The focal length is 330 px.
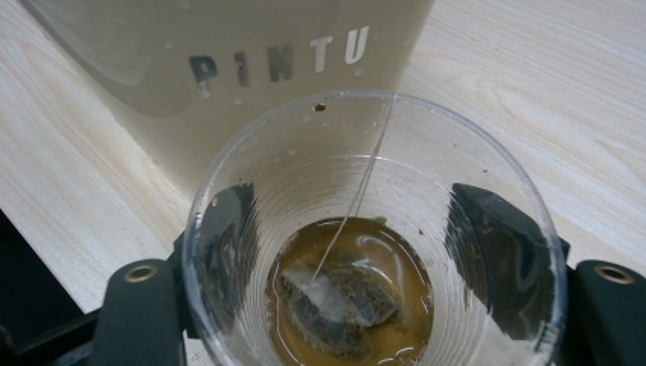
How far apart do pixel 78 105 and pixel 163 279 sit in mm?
195

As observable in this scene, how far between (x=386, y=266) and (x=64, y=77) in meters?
0.24

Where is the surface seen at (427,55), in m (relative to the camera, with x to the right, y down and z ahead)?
(0.078, -0.095, 0.247)

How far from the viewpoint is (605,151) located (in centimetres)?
20.5

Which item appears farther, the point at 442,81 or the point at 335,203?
the point at 442,81

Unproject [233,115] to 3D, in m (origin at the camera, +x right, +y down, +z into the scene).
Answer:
(-0.027, -0.021, 0.102)

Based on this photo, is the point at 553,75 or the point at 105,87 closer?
the point at 105,87

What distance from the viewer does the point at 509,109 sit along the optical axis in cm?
22.1

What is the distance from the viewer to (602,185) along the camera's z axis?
0.19 metres

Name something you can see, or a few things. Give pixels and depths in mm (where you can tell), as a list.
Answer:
- wet tea bag [334,301]: 125 mm
- clear plastic cup [502,191]

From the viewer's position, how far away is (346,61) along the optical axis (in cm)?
9.9

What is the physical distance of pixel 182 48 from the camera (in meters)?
0.08

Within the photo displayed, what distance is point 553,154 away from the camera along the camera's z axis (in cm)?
20.2

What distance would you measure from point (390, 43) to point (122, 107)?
8.7 cm

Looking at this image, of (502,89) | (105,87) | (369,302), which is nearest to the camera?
(105,87)

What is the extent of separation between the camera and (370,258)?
0.14 m

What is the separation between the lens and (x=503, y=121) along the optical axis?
8.47 inches

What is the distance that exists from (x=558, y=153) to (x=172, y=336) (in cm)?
23.1
